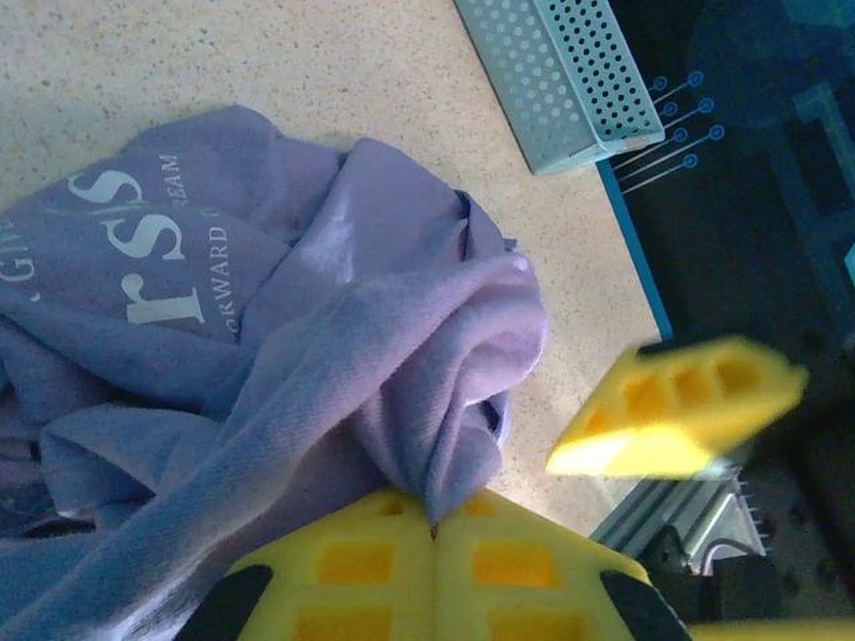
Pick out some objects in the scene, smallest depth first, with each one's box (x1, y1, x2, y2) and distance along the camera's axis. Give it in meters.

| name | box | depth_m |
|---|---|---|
| perforated metal box | [456, 0, 664, 174] | 0.498 |
| black desk mat | [600, 0, 855, 371] | 0.636 |

